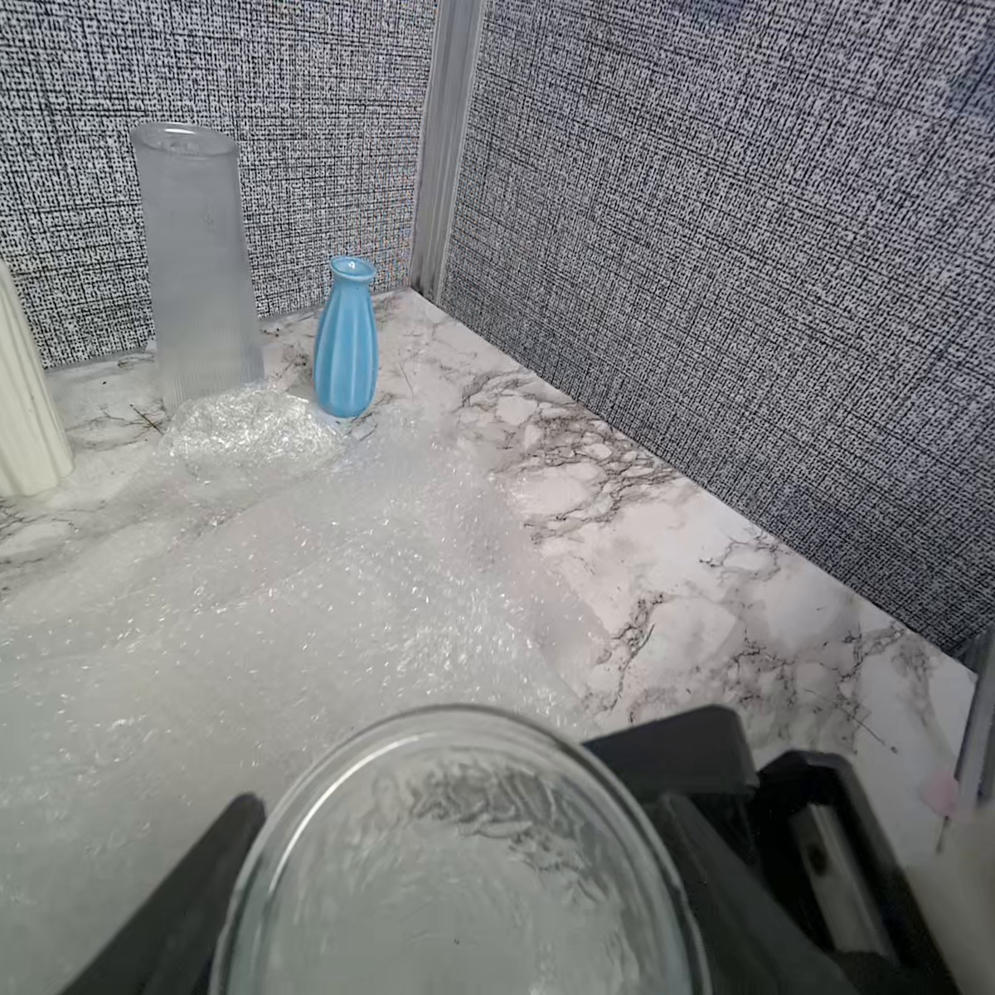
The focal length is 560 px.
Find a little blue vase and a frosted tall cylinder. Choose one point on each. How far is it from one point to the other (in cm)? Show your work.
Little blue vase: at (347, 326), depth ≈ 47.3 cm
Frosted tall cylinder: at (187, 160), depth ≈ 37.2 cm
Gap in the image plane ≈ 11.6 cm
Depth gap = 47.3 − 37.2 = 10.1 cm
Total distance = √(gap in the image plane² + depth gap²) = √(11.6² + 10.1²) = 15.4 cm
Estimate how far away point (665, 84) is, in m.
0.50
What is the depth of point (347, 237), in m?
0.70
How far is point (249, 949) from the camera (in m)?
0.07
